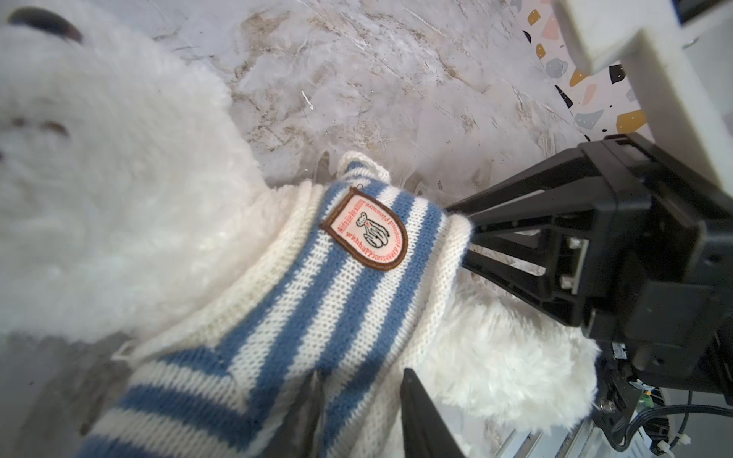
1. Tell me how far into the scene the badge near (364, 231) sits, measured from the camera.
Approximately 11.1 centimeters.
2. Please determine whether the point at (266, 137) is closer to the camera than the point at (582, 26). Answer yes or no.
No.
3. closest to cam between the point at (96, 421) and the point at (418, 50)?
The point at (96, 421).
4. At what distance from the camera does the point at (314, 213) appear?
Approximately 10.8 centimeters.
